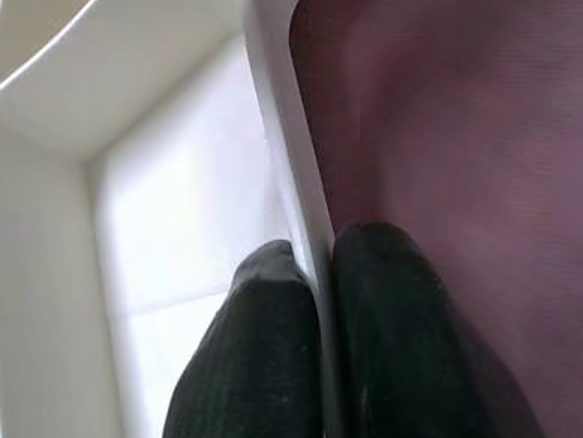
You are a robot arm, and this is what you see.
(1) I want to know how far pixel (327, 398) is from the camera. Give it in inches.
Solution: About 2.9 in from the camera.
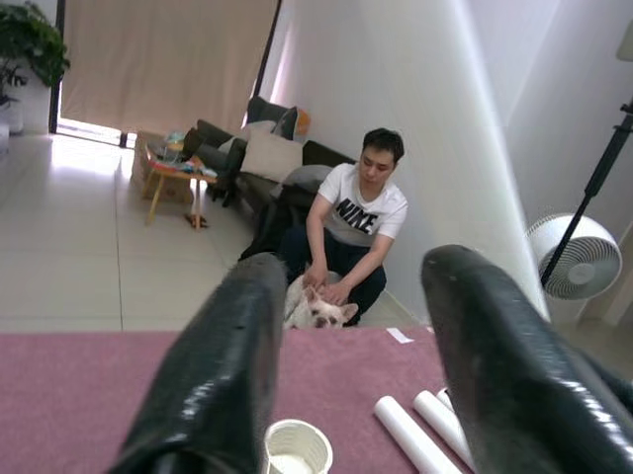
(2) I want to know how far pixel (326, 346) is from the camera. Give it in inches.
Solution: About 25.4 in from the camera.
